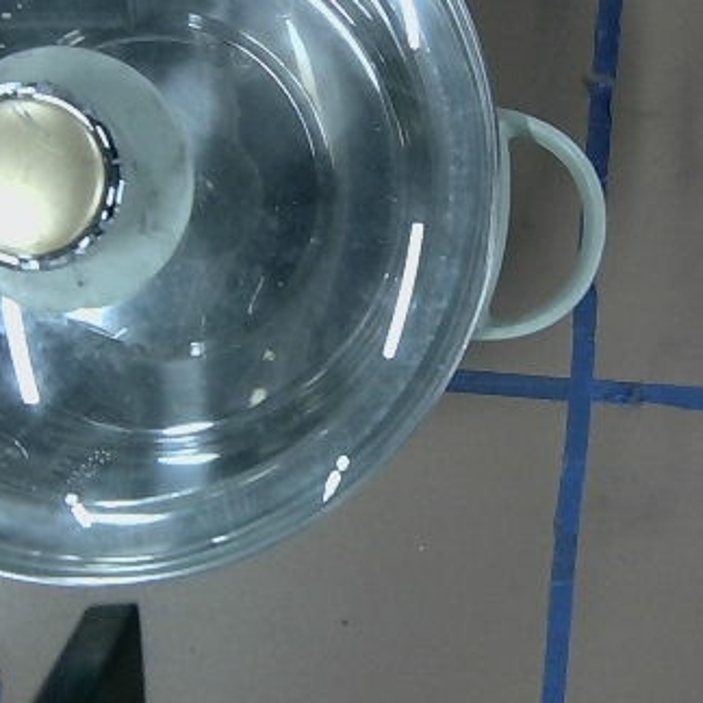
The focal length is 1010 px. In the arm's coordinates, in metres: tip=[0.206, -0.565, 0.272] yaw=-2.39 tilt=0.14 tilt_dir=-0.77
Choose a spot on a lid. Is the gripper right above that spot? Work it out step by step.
Lid: at (94, 135)
Going straight down, the gripper lands at: (403, 407)
Gap right in the image ≈ -0.076 m
Gap up in the image ≈ 0.090 m
Image right, in the arm's axes = (cos(yaw), sin(yaw)) = (cos(-2.39), sin(-2.39)) = (-0.731, -0.683)
Image up, in the arm's axes = (-sin(yaw), cos(yaw)) = (0.683, -0.731)
Move = gap right × image right + gap up × image up = -0.076 × (-0.731, -0.683) + 0.090 × (0.683, -0.731) = (0.117, -0.014) m
Target = tip + move = (0.206, -0.565) + (0.117, -0.014) = (0.323, -0.579) m
Length of the move = √(0.117² + (-0.014)²) = 0.118 m
Lined up (within 0.02 m)? 0.118 ≥ 0.02, so no
